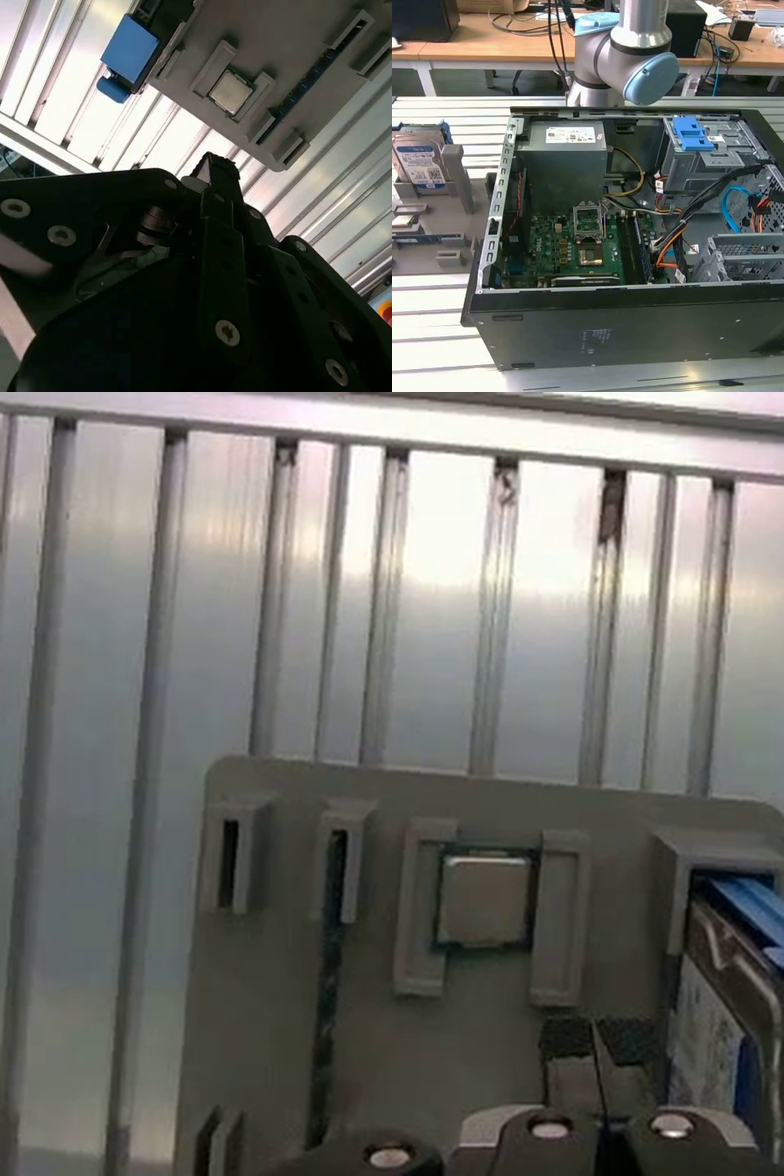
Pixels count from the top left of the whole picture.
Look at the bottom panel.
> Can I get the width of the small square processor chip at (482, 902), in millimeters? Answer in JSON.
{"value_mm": 32}
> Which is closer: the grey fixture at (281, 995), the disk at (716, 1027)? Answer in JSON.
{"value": "disk"}
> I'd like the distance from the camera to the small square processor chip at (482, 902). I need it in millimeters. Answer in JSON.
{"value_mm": 336}
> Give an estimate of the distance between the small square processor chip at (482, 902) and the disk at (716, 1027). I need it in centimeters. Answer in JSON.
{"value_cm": 9.8}
